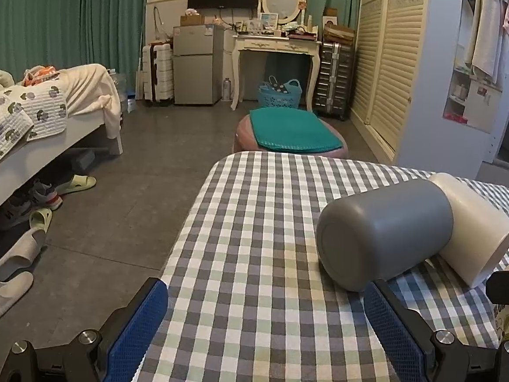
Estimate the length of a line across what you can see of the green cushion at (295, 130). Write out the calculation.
Physical size ≈ 18.5 cm
Edge pixels: (252, 128), (331, 132)
Apparent size = √((331 - 252)² + (132 - 128)²) = 79 px
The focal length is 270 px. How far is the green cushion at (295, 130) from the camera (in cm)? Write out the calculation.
Depth = focal length × physical size / apparent size = 270 × 18.5 / 79 = 63.2 cm
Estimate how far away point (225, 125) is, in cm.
201.9
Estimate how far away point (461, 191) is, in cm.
19.9
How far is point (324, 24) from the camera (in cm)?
210.9
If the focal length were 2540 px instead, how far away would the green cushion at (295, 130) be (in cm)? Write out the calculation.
Depth = focal length × physical size / apparent size = 2540 × 18.5 / 79 = 594.8 cm
